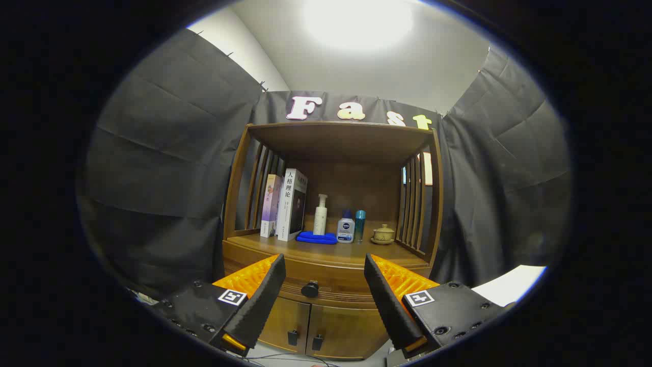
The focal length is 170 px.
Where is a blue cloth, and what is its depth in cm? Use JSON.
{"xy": [306, 237], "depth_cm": 53.4}
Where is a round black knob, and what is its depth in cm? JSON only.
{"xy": [311, 288], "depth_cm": 27.6}
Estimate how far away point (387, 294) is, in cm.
7.8
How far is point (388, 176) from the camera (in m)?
0.724
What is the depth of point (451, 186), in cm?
109.7
